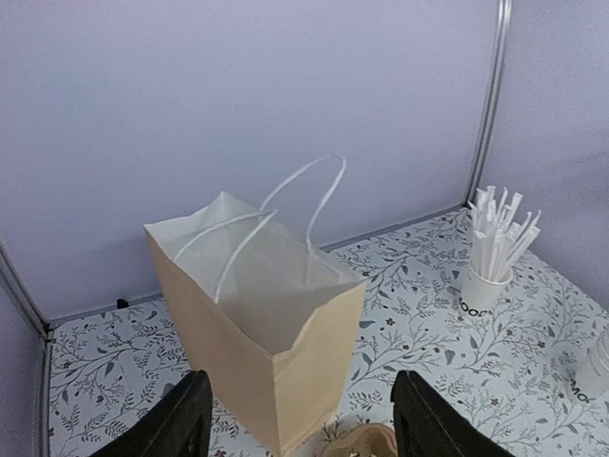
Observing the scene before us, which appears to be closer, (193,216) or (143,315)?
(193,216)

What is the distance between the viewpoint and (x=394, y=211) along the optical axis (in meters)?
0.807

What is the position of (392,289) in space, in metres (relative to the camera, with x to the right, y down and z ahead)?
(0.181, 0.132, 0.620)

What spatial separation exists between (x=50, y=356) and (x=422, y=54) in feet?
3.143

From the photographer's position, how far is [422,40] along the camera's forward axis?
586 millimetres

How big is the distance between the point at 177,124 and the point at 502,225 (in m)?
0.525

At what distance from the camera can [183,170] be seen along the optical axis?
0.518 m

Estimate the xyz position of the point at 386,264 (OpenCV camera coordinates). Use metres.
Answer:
(0.184, 0.088, 0.684)

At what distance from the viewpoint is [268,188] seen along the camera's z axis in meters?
0.609

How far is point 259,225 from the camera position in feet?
1.045

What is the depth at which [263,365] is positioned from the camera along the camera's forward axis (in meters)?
0.217

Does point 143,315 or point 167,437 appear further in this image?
point 143,315

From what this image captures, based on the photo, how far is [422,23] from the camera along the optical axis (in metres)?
0.563

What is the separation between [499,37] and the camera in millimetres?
660

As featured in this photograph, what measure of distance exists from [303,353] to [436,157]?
2.303ft

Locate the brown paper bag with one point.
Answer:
[257,324]

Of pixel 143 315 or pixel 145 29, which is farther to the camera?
pixel 143 315

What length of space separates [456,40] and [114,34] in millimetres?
704
